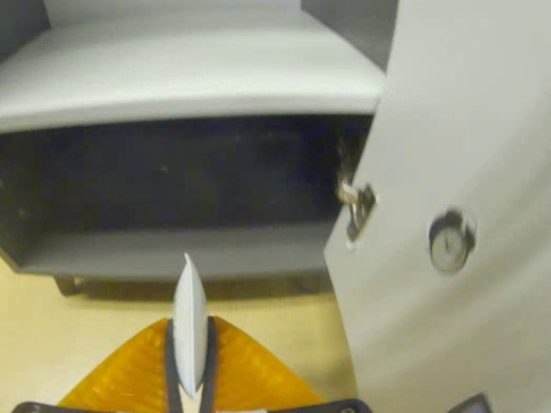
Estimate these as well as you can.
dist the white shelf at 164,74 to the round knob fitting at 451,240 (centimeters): 22.8
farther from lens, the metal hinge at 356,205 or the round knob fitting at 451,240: metal hinge
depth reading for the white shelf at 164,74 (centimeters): 23.1
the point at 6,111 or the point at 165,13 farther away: point at 165,13
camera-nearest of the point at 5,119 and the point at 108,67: point at 5,119
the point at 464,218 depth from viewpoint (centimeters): 14.8
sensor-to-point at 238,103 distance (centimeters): 21.7
